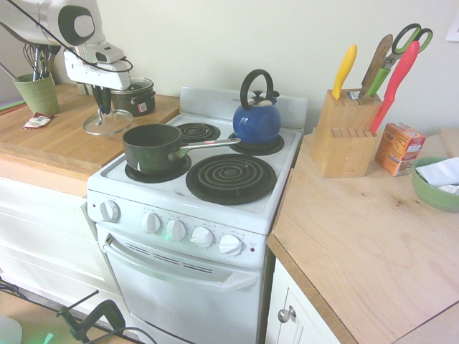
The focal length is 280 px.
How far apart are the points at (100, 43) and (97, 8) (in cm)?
8.3
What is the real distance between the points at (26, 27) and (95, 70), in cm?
18.3
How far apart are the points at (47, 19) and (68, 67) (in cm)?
21.6
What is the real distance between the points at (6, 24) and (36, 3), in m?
0.084
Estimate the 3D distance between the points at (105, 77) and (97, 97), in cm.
9.1
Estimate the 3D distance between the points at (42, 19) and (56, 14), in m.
0.035
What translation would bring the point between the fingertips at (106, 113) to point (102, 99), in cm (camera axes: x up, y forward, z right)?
3.5, -4.2, 0.5
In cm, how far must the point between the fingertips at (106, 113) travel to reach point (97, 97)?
5.9
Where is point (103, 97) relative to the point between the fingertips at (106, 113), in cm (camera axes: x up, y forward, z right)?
4.0, -4.9, 1.3
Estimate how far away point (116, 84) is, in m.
0.793
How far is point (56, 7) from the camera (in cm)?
61.4
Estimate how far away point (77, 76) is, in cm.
82.5
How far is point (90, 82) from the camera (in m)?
0.820
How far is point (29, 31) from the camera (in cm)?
63.7
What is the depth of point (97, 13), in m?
0.713
